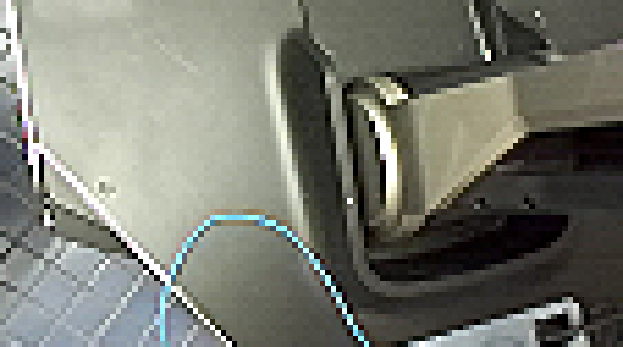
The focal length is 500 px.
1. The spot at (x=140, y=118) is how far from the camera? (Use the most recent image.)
37.1cm.
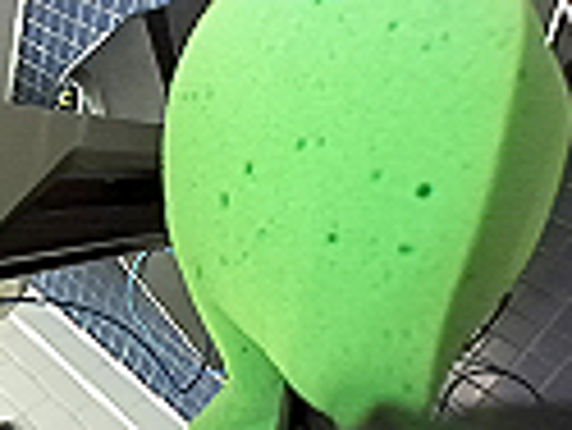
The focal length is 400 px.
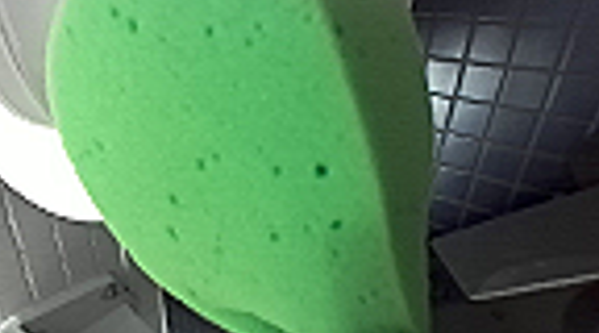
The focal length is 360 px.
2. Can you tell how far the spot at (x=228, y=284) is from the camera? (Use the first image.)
37.3cm.
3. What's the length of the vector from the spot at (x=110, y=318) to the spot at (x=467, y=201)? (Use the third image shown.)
100.6cm.
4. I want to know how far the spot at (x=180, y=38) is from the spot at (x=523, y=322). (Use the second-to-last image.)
70.6cm.
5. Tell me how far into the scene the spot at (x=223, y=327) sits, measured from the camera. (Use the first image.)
36.8cm.
